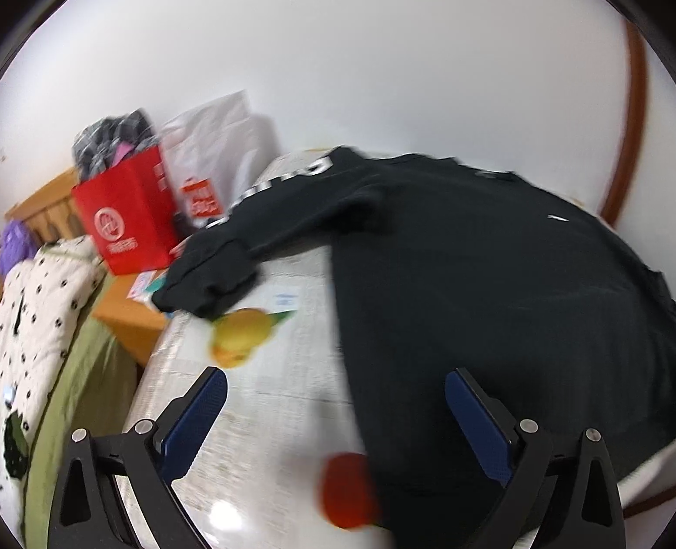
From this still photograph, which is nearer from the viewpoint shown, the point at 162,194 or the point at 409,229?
the point at 409,229

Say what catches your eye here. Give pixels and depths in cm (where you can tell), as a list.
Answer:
- wooden nightstand (127, 313): 43.6 cm
- white plastic bag (215, 152): 45.8 cm
- cuff (206, 283): 22.3 cm
- red paper bag (123, 221): 43.2 cm
- spotted quilt (32, 313)

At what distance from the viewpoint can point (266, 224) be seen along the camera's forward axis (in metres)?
0.313

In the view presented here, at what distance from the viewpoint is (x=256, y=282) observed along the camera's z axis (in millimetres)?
253

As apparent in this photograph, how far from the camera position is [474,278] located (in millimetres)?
246

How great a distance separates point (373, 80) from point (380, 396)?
579mm

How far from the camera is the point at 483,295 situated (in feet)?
0.744

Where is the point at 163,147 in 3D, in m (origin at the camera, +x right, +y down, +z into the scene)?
(-0.357, -0.270, 0.421)

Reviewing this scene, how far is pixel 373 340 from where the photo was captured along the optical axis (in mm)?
185

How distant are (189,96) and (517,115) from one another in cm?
78.5

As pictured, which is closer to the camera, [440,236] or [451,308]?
[451,308]

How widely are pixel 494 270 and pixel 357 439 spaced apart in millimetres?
222

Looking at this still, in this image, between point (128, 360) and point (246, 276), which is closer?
point (246, 276)

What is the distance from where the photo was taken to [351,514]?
0.355 feet

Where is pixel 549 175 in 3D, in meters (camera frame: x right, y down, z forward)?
(0.571, -0.282, 0.522)

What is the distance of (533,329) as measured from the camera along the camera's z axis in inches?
7.48

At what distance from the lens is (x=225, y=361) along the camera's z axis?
187mm

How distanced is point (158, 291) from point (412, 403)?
25.8 centimetres
